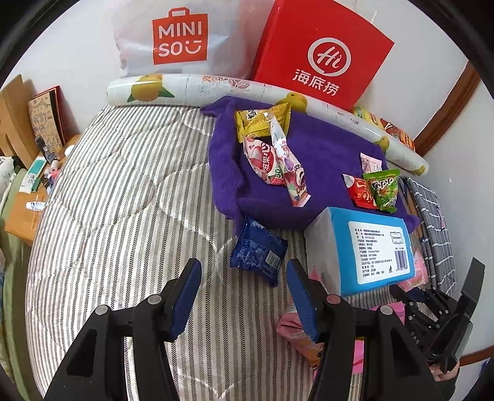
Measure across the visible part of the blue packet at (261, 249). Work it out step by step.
True size ≈ 4.0 cm
Edges: (251, 270), (270, 232)
Apparent size = √((270 - 251)² + (270 - 232)²) = 42 px
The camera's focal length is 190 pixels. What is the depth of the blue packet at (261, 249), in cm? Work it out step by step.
Distance from the camera = focal length × true size / apparent size = 190 × 4.0 / 42 = 18.1 cm
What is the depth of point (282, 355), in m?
0.149
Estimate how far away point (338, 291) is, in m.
0.141
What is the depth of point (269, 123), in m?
0.201
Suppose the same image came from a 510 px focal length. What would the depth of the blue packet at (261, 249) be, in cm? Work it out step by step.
Distance from the camera = focal length × true size / apparent size = 510 × 4.0 / 42 = 48.6 cm
